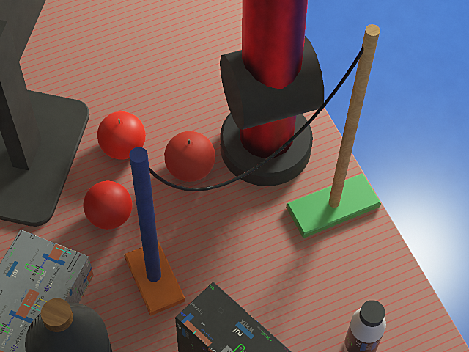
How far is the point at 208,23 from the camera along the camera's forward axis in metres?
1.539

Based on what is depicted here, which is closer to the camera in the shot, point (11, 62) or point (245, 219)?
point (11, 62)

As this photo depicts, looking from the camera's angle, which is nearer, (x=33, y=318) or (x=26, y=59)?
(x=33, y=318)

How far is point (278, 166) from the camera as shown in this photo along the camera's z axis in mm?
1362

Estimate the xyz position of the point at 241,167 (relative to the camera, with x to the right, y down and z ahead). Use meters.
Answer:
(0.010, -0.012, 1.362)

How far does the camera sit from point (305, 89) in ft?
4.061

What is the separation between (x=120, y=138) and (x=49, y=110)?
0.150 m

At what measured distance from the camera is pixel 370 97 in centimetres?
248.9

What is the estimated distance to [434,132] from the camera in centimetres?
243.6

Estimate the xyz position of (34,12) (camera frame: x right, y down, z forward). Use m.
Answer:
(-0.283, -0.231, 1.342)

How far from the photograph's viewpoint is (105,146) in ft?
4.475

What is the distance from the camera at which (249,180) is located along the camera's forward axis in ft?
4.517

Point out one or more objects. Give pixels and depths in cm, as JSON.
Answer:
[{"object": "ball", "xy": [108, 204], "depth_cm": 129.2}]

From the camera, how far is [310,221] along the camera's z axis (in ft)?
4.397

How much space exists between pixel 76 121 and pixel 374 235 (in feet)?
1.552

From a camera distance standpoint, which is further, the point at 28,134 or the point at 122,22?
the point at 122,22

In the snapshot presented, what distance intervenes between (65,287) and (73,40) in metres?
0.461

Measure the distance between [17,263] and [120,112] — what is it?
0.272 m
